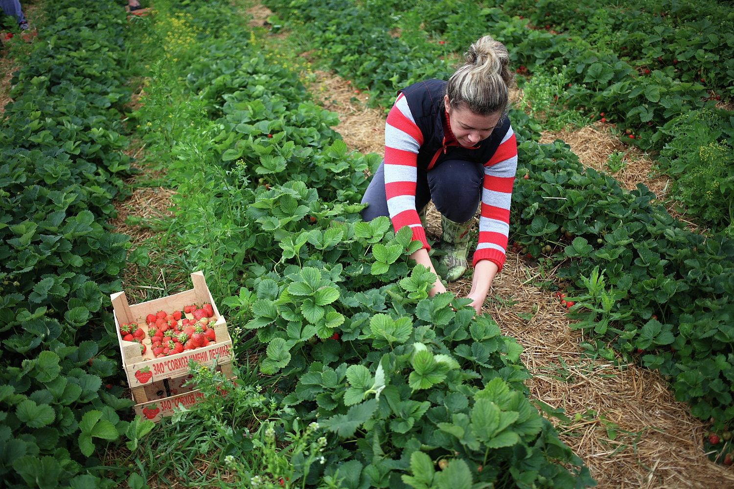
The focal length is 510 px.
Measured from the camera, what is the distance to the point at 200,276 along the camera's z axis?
271 centimetres

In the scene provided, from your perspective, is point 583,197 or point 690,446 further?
point 583,197

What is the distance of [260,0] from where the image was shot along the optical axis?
29.8 ft

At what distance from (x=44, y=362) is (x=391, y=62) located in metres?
4.55

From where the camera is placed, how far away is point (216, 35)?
22.8 ft

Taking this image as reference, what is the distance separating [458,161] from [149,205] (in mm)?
2470

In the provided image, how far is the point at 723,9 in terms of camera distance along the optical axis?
5.20m

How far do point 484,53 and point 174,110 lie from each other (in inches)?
107

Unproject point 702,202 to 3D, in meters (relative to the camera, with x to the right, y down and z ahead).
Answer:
(2.28, -0.28, 3.50)

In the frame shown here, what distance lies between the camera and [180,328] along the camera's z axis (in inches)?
103

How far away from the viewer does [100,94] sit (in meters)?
5.20

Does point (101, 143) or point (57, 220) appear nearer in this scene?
point (57, 220)

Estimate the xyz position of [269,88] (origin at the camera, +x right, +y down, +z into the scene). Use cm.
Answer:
(-92, -147, 485)

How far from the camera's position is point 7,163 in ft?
11.5

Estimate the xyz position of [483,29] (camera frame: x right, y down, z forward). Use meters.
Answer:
(1.36, -2.52, 6.01)

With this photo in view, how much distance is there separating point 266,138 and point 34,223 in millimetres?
1613

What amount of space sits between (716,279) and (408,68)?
12.0 ft

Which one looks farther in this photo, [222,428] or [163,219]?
[163,219]

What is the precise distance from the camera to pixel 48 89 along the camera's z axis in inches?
203

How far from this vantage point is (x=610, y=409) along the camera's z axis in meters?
2.59

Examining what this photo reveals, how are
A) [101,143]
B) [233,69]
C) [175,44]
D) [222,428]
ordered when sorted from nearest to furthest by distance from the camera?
[222,428] → [101,143] → [233,69] → [175,44]

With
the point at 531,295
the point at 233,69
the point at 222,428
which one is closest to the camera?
the point at 222,428

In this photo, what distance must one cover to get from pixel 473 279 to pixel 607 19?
13.7 ft
